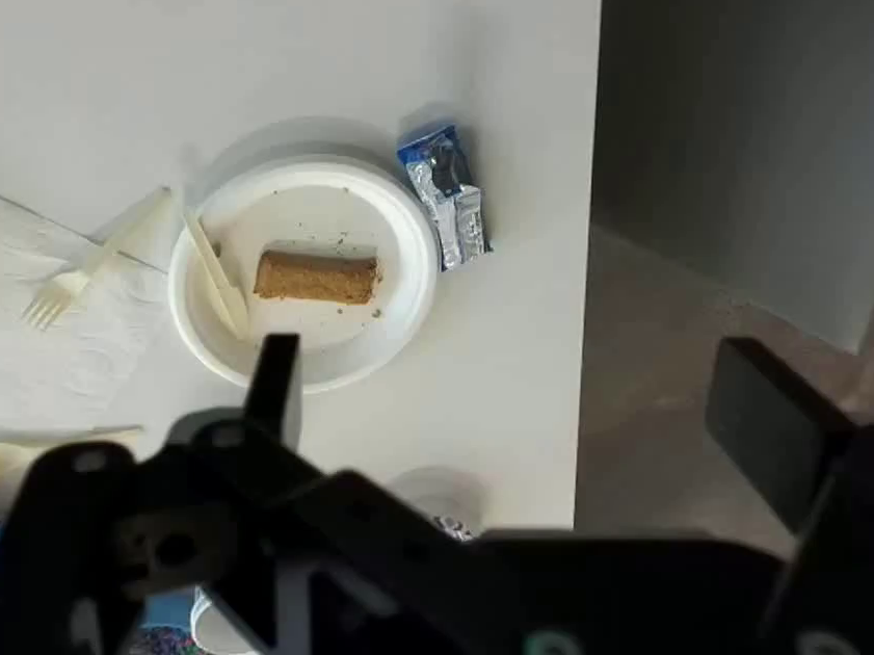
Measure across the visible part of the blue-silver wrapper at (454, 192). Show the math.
Real span ≈ 4.3 cm
Opposite edges: (423, 204), (476, 184)
Apparent span = √((476 - 423)² + (204 - 184)²) = 57 px
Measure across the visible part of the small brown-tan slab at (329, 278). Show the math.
Real span ≈ 10.0 cm
Opposite edges: (255, 274), (377, 282)
Apparent span = √((377 - 255)² + (282 - 274)²) = 122 px
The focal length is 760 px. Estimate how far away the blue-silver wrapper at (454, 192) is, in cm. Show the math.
Distance from the camera = focal length · real span / apparent span = 760 · 4.3 / 57 = 57.3 cm
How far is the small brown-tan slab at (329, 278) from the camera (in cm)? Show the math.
Distance from the camera = focal length · real span / apparent span = 760 · 10.0 / 122 = 62.3 cm
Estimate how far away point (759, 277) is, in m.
0.785
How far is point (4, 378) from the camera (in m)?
0.619
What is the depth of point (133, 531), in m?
0.108
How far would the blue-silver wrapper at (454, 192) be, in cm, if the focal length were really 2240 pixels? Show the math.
Distance from the camera = focal length · real span / apparent span = 2240 · 4.3 / 57 = 169.0 cm
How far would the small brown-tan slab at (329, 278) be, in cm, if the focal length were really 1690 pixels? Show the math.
Distance from the camera = focal length · real span / apparent span = 1690 · 10.0 / 122 = 138.5 cm
